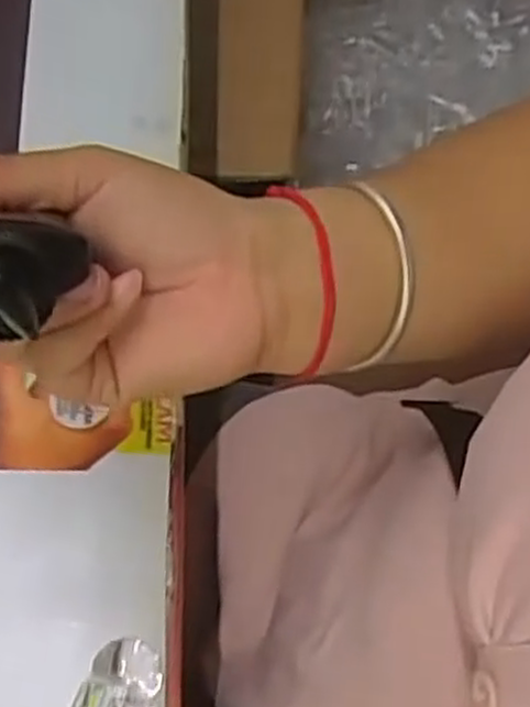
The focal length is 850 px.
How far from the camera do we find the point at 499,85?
820 millimetres

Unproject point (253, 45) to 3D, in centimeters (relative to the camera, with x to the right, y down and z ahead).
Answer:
(-1.1, -19.3, 59.7)

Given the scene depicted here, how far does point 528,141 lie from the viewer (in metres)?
0.344

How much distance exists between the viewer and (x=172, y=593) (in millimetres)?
359

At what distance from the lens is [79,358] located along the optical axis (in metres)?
0.270

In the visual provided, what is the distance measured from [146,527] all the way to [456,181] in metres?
0.185

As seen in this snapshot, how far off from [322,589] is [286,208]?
0.200 metres

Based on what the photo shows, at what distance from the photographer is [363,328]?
31.7 centimetres

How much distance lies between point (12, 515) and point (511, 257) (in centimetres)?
22.9

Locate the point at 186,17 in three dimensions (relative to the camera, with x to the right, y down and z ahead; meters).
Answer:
(-0.048, -0.186, 0.524)

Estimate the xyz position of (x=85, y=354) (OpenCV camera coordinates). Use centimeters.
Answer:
(-5.7, 0.1, 27.0)

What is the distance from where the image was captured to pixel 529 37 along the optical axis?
84.5cm

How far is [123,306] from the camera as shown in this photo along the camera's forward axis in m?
0.267

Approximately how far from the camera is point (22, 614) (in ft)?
1.137

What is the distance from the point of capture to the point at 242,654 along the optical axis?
18.30 inches

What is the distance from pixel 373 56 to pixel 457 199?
52.9cm
